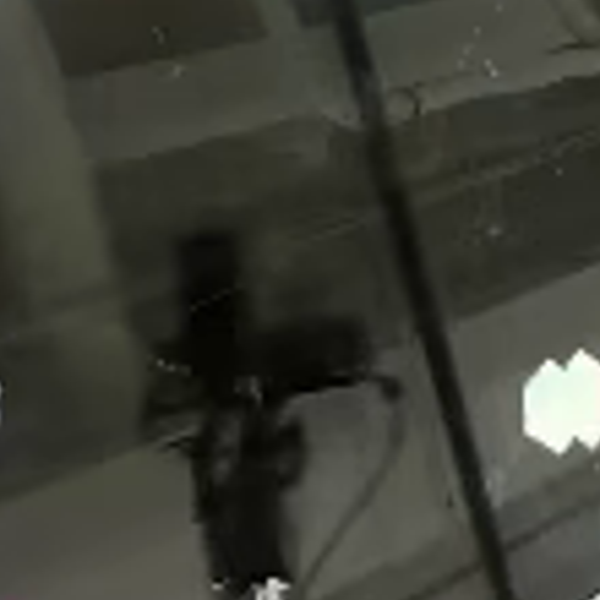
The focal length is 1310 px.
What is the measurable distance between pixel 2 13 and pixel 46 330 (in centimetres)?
8.1

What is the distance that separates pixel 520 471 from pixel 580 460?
28 mm

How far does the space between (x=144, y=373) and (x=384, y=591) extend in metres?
0.104

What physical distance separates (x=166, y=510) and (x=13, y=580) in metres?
0.047

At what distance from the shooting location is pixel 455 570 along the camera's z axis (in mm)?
408

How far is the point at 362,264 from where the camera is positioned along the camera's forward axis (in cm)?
39.8

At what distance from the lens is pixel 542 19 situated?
45.4 cm

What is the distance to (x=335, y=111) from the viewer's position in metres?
0.398

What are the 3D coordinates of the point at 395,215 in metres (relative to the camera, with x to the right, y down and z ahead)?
(0.029, -0.026, 0.408)

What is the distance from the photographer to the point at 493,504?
42.0 centimetres

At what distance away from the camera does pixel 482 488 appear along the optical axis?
418 mm

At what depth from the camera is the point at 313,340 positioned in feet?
1.260

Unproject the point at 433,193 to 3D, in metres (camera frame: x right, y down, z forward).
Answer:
(0.042, -0.033, 0.418)

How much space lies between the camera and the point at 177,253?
14.18 inches

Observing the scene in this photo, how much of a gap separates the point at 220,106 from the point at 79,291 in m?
0.071

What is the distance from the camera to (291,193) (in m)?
0.385

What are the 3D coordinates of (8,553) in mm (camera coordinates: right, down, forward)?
(-73, 63, 321)

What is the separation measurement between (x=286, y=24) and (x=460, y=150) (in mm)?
73
